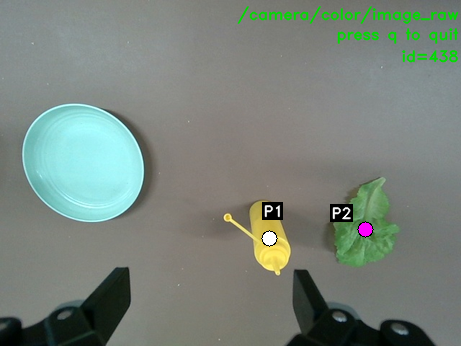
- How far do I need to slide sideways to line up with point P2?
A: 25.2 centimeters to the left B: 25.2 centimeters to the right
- B: 25.2 centimeters to the right
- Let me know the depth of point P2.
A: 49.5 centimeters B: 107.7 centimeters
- A: 49.5 centimeters
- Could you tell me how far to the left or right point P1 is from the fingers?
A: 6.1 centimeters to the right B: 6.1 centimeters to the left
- A: 6.1 centimeters to the right
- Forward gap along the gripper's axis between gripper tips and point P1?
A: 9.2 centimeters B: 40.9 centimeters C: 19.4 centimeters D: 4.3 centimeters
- C: 19.4 centimeters
